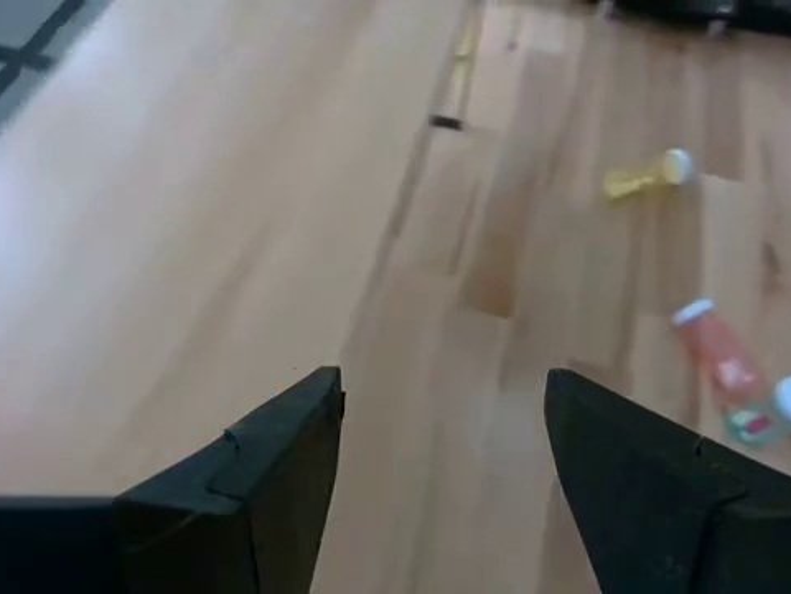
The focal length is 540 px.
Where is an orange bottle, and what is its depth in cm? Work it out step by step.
Position in the image: (719, 352)
Edges: (689, 304), (749, 398)
Apparent size = sqrt((749 - 689)^2 + (398 - 304)^2) = 112 px
Real size ≈ 7.2 cm
Distance from the camera = focal length * real size / apparent size = 540 * 7.2 / 112 = 34.7 cm
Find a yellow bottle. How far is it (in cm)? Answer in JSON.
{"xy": [668, 172], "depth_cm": 43.2}
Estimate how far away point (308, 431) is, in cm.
7.7
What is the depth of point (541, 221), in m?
0.408
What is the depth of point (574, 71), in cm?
48.6
